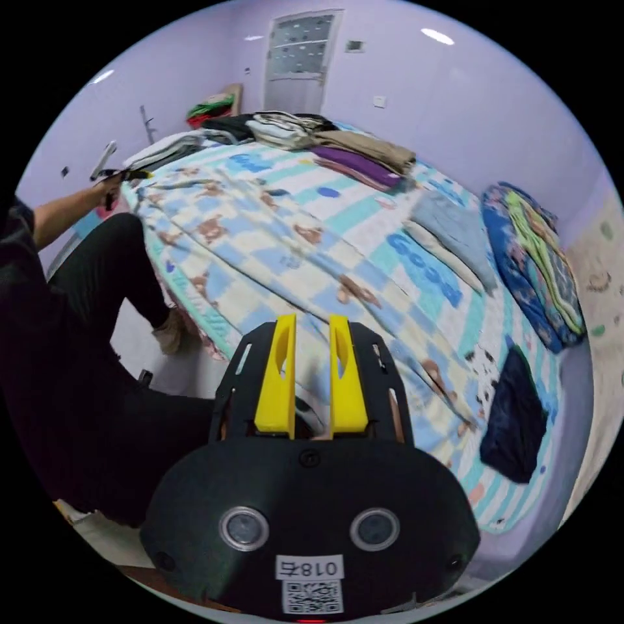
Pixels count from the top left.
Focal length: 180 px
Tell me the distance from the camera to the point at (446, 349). ~32.7 cm
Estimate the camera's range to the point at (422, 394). ~26.7 cm
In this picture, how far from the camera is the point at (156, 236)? ~35.7 cm
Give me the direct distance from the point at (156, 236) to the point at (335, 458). ~59.3 cm
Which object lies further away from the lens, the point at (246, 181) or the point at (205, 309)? the point at (246, 181)
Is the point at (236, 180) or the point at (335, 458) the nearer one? the point at (335, 458)
